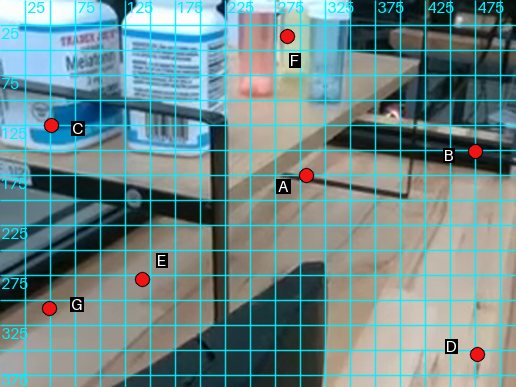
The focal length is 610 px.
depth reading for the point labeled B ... 0.733 meters
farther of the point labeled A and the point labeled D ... the point labeled A
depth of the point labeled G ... 0.446 meters
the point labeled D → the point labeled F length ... 0.258 meters
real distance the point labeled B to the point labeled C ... 0.579 meters
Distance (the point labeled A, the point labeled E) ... 0.270 meters
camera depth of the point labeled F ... 0.435 meters
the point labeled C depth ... 0.284 meters
